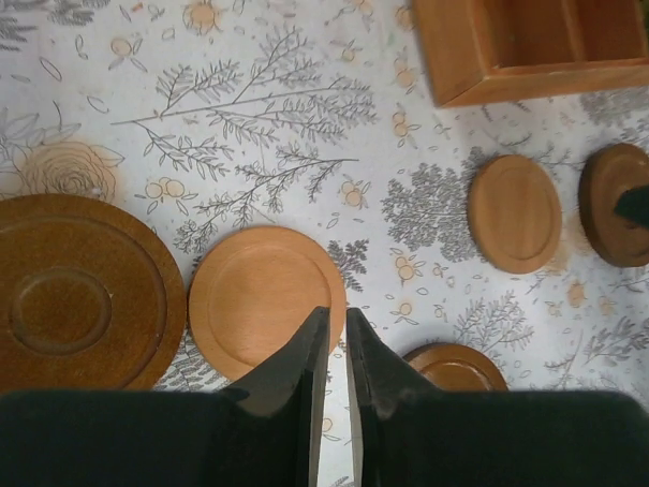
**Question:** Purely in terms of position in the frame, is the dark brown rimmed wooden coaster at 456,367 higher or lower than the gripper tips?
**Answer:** lower

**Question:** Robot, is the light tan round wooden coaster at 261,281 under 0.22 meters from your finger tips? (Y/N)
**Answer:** Y

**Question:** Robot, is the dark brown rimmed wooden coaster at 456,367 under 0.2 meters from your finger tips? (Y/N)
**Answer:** Y

